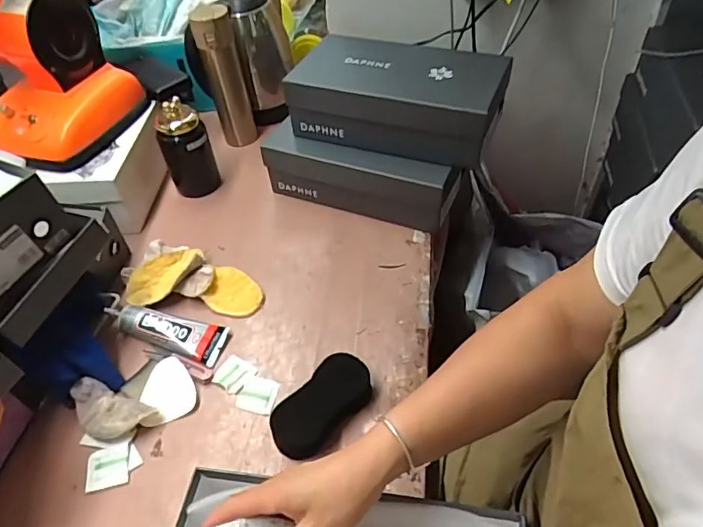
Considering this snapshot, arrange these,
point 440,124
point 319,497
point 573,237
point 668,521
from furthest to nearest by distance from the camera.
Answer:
1. point 573,237
2. point 440,124
3. point 319,497
4. point 668,521

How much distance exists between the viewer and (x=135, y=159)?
793 millimetres

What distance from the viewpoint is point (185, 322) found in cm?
67.8

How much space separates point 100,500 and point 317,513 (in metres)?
0.304

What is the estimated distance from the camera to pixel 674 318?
0.288 m

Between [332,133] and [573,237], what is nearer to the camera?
[332,133]

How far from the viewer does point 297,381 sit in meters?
0.624

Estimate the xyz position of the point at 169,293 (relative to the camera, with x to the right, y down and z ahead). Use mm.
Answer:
(-251, 42, 707)

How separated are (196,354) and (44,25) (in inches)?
19.88

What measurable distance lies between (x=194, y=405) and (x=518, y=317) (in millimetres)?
396

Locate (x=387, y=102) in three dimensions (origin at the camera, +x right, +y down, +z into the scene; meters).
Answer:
(0.049, -0.220, 0.703)

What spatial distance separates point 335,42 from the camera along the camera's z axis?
2.611 feet

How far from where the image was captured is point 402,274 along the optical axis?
28.89 inches

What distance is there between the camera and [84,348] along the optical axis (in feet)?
2.053

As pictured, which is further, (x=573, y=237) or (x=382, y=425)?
(x=573, y=237)

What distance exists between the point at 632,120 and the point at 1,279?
0.976 meters

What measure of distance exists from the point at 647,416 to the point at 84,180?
2.445 feet

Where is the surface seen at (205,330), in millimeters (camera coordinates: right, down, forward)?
(-190, 87, 669)

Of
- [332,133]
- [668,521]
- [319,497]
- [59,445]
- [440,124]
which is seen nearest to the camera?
[668,521]

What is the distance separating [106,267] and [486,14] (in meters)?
0.710

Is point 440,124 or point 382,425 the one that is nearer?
point 382,425

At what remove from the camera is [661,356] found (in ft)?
0.958

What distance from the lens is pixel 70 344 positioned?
0.611 m
